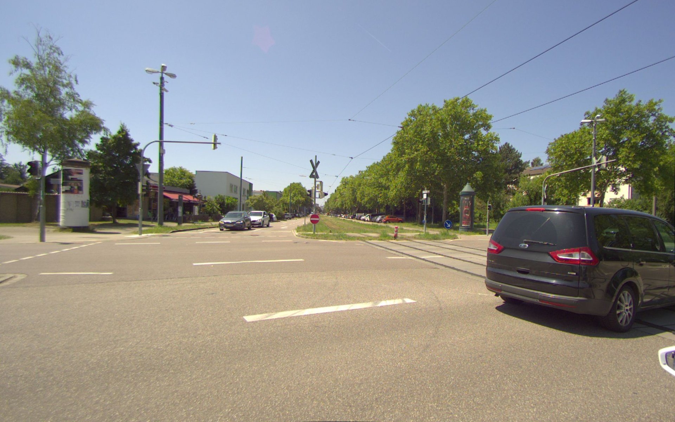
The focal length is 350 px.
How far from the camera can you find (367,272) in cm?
845

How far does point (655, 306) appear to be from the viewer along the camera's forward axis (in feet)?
20.2

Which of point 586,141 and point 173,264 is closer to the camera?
point 173,264

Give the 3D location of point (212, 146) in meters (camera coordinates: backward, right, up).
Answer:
(-21.33, -7.85, 3.97)

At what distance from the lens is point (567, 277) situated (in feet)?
14.2

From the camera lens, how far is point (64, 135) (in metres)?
26.8

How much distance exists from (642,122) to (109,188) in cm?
5159

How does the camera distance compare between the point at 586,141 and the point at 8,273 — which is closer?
the point at 8,273

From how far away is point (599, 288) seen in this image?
4.55 metres

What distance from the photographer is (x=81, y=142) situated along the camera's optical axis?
2700 cm

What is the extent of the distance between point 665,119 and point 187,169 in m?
56.0

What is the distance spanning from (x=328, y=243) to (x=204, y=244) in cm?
505

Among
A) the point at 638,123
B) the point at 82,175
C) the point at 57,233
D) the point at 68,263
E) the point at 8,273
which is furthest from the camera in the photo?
the point at 638,123

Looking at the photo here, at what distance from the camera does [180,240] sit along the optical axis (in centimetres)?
1473

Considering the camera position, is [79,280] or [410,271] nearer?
[79,280]

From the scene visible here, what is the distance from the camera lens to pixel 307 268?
8.81 meters

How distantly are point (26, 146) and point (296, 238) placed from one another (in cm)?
2276

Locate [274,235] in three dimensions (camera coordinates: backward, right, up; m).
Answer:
(-19.25, -3.63, -1.18)

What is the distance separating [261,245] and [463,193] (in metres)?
30.1

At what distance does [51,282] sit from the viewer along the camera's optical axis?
21.0 ft

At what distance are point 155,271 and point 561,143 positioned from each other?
4014 centimetres

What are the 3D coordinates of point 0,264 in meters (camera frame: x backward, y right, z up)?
(-8.15, -7.99, -1.16)

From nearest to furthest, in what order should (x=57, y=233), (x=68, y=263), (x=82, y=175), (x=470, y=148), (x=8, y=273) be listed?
1. (x=8, y=273)
2. (x=68, y=263)
3. (x=57, y=233)
4. (x=82, y=175)
5. (x=470, y=148)
